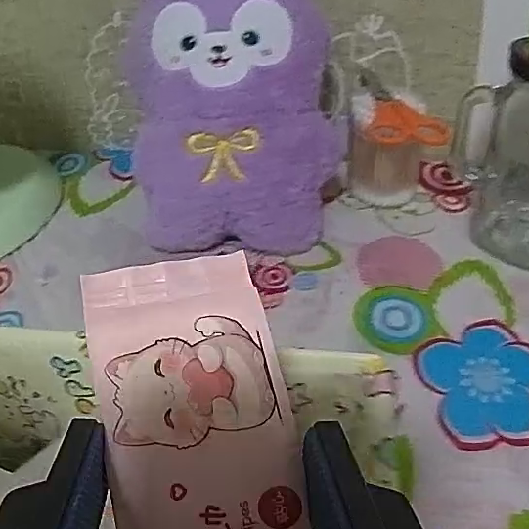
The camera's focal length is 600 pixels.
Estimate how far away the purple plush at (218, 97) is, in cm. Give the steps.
Real size ≈ 11.8 cm
Edge pixels: (141, 106), (320, 86)
Size in the image = √((320 - 141)² + (106 - 86)²) = 180 px
Depth = focal length × real size / size in the image = 600 × 11.8 / 180 = 39.3 cm
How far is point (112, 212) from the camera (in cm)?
46.2
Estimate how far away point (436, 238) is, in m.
0.400
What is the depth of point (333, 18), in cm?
42.0
